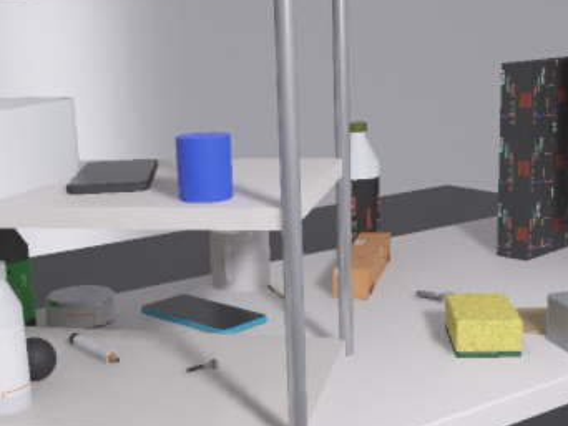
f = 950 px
Comparing the sponge at <482, 325> with the spot at pixel <430, 305>, the object at greater depth is the spot at pixel <430, 305>.
Comparing the can at <80, 307> with the spot at pixel <299, 295>, the object at greater depth is the can at <80, 307>.
Comparing the spot at pixel <92, 324> with the spot at pixel <120, 373>, the object at greater depth is the spot at pixel <92, 324>.
